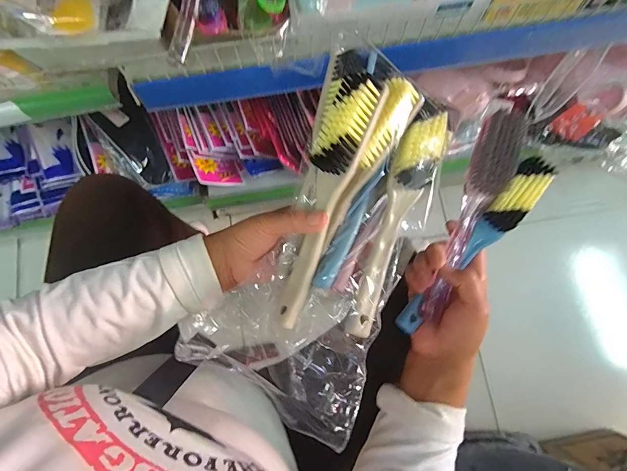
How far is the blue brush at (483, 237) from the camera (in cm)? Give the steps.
Edges: (545, 161), (405, 334)
True size parallel to the image plane ≈ 23.6 cm
Size in pixels = √((545 - 405)² + (334 - 161)²) = 223 px
Focal length ≈ 320 px
Distance from the camera = focal length × true size / size in pixels = 320 × 23.6 / 223 = 33.9 cm
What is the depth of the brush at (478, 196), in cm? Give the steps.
Edges: (507, 111), (436, 319)
True size parallel to the image plane ≈ 22.9 cm
Size in pixels = √((507 - 436)² + (319 - 111)²) = 220 px
Distance from the camera = focal length × true size / size in pixels = 320 × 22.9 / 220 = 33.3 cm
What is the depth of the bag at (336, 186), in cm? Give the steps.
Edges: (422, 93), (260, 387)
True size parallel to the image plane ≈ 30.6 cm
Size in pixels = √((422 - 260)² + (387 - 93)²) = 336 px
Distance from the camera = focal length × true size / size in pixels = 320 × 30.6 / 336 = 29.1 cm
